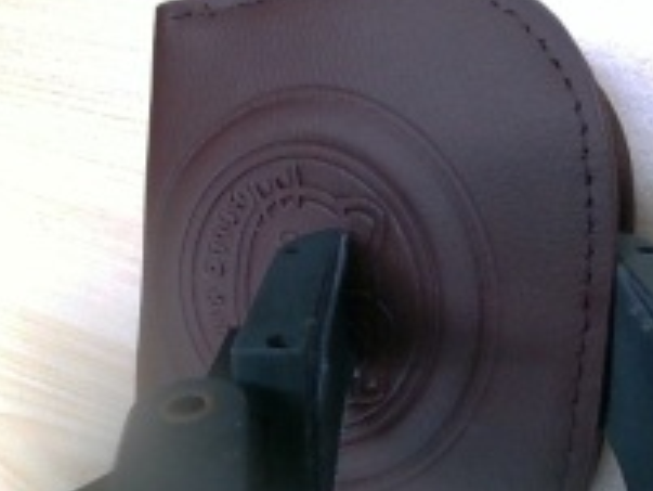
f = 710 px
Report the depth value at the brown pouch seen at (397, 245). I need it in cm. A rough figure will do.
Around 10 cm.

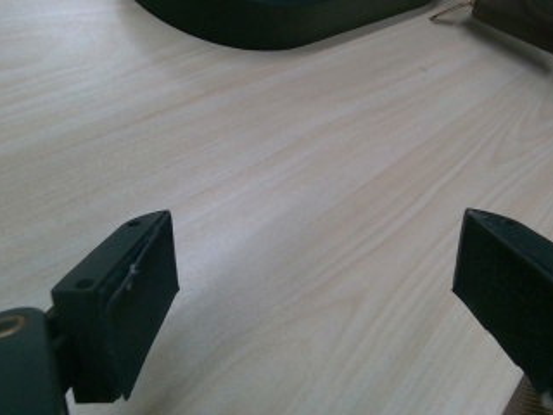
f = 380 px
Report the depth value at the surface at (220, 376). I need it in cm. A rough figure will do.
Around 13 cm.

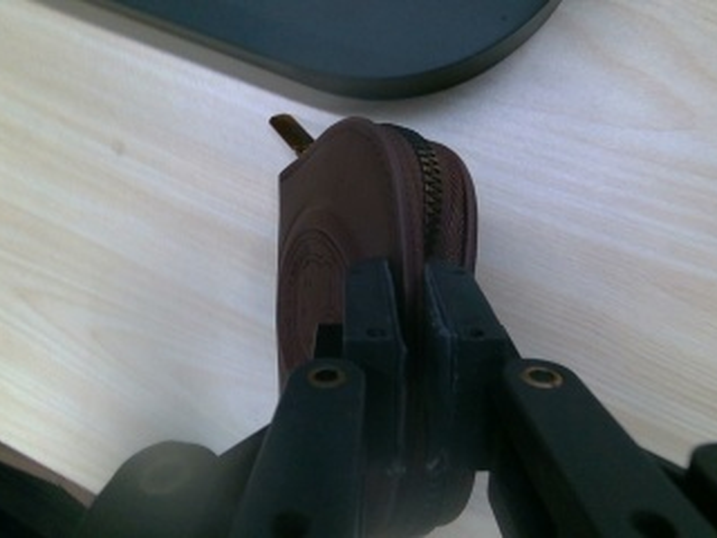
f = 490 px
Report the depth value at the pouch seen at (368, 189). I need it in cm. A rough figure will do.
Around 11 cm.

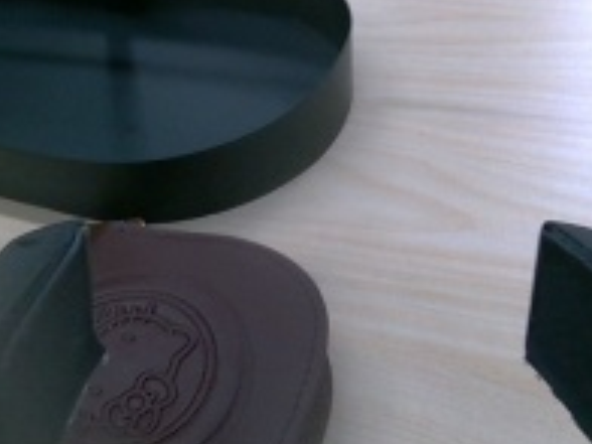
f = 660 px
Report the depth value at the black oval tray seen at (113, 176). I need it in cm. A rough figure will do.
Around 22 cm.

